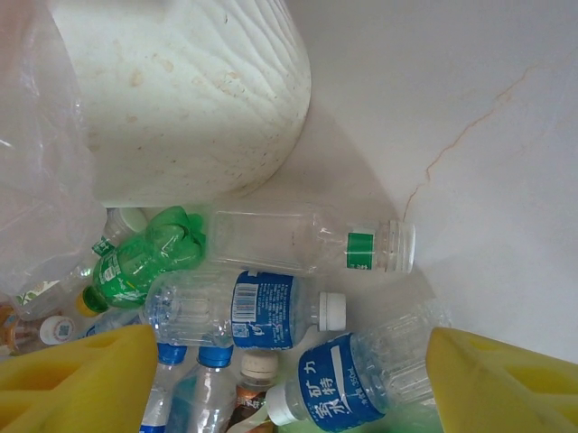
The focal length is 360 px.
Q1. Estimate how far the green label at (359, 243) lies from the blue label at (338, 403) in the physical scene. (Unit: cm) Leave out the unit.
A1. 11.4

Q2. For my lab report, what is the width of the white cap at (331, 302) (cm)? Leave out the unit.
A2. 2.0

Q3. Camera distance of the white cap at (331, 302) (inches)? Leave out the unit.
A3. 10.8

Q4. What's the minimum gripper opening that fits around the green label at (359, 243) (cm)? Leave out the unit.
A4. 1.8

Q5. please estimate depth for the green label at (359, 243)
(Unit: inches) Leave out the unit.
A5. 10.4

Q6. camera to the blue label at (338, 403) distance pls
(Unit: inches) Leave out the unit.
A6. 9.7

